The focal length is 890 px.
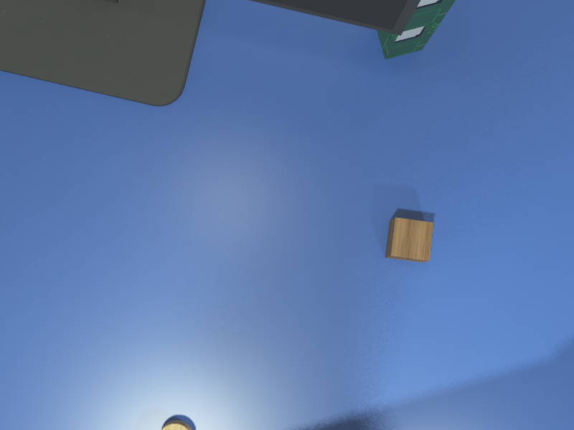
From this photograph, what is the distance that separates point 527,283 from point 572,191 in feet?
0.34

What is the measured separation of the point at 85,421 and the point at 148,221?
0.20 m

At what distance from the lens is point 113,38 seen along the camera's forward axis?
880 millimetres

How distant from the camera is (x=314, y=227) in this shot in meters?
0.88

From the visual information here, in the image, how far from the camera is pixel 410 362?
0.87m

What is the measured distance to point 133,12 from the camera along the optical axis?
2.897 ft

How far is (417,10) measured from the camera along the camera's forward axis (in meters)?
0.75

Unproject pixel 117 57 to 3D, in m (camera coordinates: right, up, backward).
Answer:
(-0.167, 0.155, -0.878)

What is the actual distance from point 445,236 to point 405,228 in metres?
0.06

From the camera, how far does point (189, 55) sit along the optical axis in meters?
0.88

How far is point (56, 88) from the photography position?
88.2 cm

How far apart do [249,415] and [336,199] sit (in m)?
0.23

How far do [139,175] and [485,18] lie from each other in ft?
1.26

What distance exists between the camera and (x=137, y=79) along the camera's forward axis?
2.876 feet

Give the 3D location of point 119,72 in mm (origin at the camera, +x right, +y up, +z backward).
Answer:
(-164, 140, -876)

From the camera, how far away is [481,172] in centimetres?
89.2

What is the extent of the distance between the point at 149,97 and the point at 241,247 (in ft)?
0.57

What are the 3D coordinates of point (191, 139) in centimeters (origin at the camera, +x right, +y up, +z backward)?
(-9.4, 7.5, -88.3)
